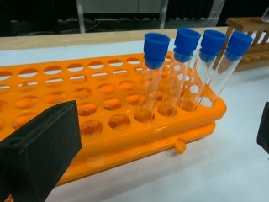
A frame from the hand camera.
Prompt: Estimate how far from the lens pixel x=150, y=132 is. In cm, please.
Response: 15.1 cm.

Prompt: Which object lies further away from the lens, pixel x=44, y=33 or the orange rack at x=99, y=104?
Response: Pixel x=44, y=33.

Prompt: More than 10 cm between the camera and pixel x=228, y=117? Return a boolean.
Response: True

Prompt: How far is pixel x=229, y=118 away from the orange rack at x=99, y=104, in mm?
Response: 171 mm.

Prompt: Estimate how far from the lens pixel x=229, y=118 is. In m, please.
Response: 0.231 m.

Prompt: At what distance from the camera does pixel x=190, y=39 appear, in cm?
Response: 11.5 cm.

